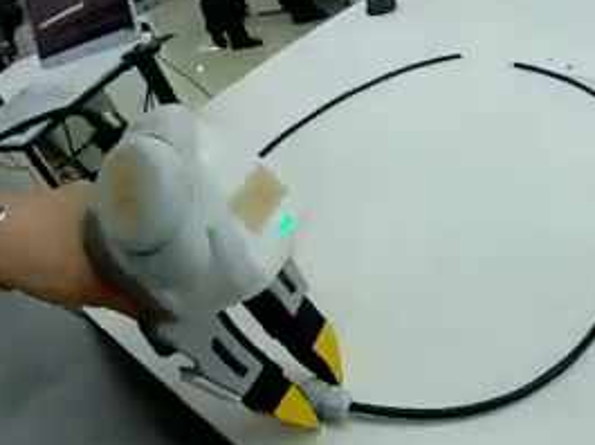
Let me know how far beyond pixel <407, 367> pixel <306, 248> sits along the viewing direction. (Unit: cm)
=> 11.6 centimeters, approximately.
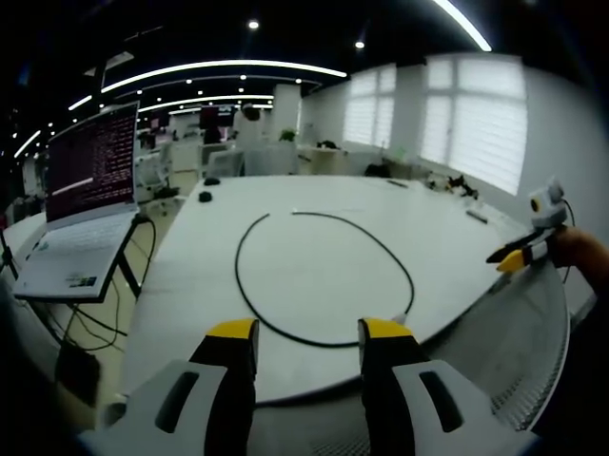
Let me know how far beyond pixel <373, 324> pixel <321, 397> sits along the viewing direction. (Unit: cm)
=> 10.4 centimeters, approximately.
